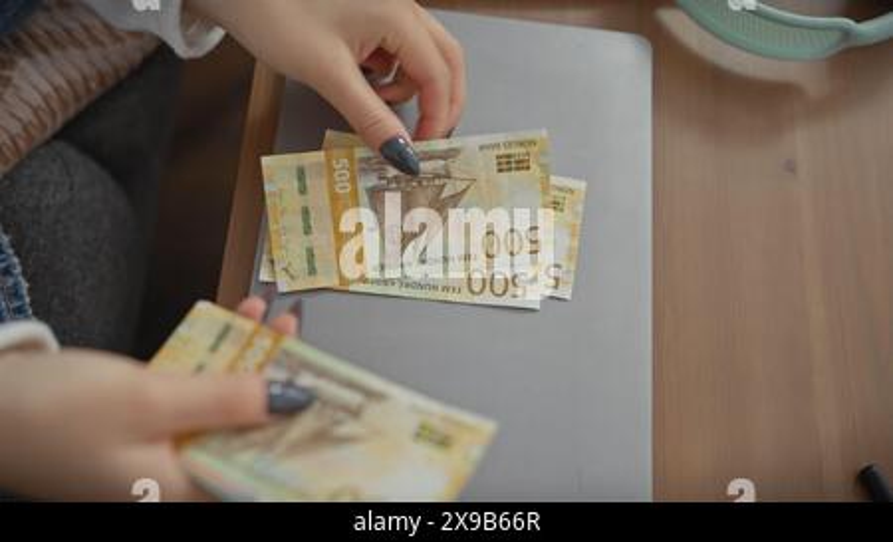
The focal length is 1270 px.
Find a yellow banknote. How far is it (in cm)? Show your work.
Pixel: (330, 429)
Opposite edges: (151, 366), (473, 469)
Size in the image = sqrt((473 - 151)^2 + (469 - 366)^2) = 338 px
Actual size ≈ 14.3 cm
Distance = focal length * actual size / size in the image = 1270 * 14.3 / 338 = 53.7 cm
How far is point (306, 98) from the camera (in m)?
0.646
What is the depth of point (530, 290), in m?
0.604
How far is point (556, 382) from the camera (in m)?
0.591
